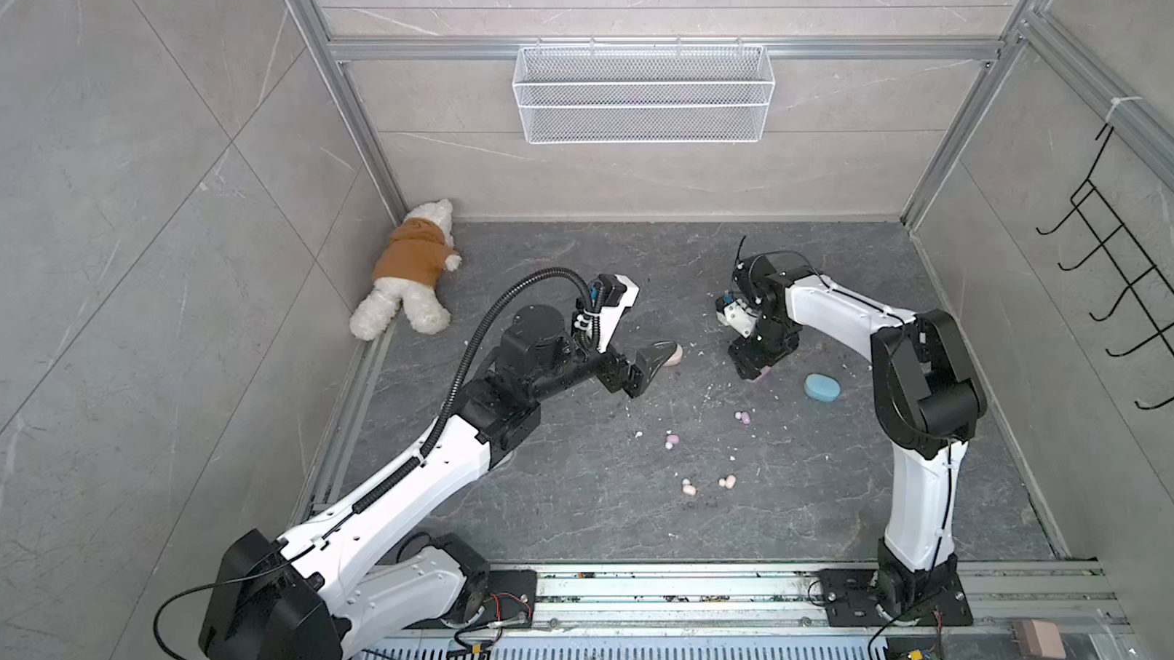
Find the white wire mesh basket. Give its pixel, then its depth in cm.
(739, 80), 94.1 cm
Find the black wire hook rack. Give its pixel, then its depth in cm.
(1088, 200), 78.5 cm
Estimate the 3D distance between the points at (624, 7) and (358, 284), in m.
0.724
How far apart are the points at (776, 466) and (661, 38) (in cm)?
75.2
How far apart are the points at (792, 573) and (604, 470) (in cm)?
31.9
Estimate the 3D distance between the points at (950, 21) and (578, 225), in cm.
81.4
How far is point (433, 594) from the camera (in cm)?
59.8
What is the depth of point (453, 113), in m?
1.055
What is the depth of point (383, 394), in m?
0.965
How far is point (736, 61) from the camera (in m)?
0.940
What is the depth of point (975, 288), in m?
1.085
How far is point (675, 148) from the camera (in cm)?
111.7
